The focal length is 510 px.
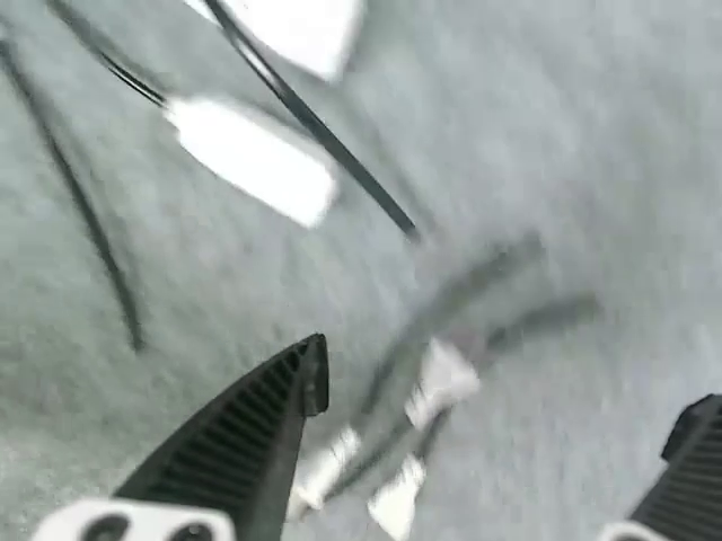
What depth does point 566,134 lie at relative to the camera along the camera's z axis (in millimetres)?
219

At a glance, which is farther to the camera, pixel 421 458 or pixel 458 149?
pixel 421 458

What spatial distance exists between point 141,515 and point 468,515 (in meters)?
0.26

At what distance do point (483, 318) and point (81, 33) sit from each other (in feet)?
0.66

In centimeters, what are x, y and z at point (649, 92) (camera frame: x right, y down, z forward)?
(11.9, -7.6, 21.8)

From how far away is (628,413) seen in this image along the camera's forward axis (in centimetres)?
28.2

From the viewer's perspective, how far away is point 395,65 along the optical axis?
0.651ft

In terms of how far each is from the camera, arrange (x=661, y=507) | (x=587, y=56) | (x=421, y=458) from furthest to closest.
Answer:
1. (x=421, y=458)
2. (x=587, y=56)
3. (x=661, y=507)

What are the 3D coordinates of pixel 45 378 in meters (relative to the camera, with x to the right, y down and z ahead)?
(-0.146, 0.048, 0.228)

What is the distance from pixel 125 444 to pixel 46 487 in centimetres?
4.8

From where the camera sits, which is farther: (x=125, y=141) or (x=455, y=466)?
(x=455, y=466)

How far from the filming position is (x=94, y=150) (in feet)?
0.64

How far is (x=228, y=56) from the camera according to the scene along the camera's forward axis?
189 mm

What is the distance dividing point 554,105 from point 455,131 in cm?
4.3

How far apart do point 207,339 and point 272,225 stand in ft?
0.20

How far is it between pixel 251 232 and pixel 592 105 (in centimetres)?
15.4

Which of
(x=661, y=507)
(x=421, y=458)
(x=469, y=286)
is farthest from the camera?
(x=421, y=458)

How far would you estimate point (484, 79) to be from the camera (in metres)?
0.20

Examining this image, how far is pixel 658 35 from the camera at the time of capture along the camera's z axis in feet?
0.69

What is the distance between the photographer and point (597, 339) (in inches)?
10.27

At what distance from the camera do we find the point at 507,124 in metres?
0.21

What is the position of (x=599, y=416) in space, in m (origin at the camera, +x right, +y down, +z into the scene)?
(0.125, 0.080, 0.280)

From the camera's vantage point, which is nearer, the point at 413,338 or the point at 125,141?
the point at 125,141
